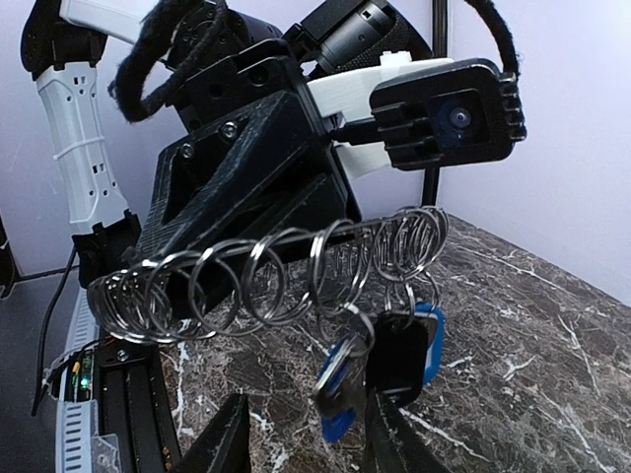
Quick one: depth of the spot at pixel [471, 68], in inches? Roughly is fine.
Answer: Its depth is about 3 inches.
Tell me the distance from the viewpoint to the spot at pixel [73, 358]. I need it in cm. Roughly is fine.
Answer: Around 34 centimeters.
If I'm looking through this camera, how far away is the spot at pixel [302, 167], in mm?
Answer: 127 millimeters.
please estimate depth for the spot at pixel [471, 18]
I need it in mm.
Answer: Looks like 630 millimeters.
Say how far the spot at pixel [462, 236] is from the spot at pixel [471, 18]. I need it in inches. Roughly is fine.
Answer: Close to 21 inches.
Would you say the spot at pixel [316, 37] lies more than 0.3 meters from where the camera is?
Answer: Nope.
